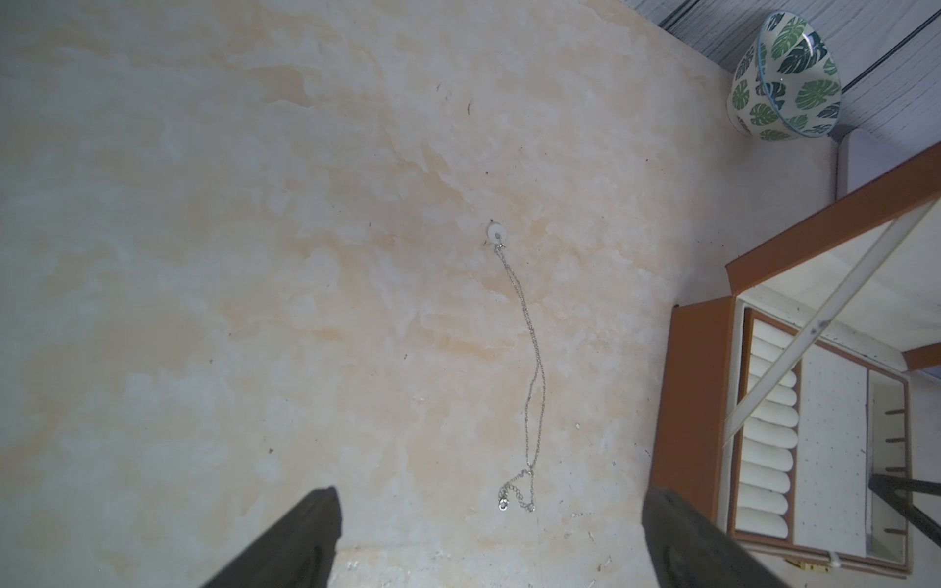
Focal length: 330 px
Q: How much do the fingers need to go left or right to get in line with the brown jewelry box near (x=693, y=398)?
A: 168 mm to the right
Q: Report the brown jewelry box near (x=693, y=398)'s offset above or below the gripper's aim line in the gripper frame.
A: 87 mm down
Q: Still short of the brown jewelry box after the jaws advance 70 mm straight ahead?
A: Yep
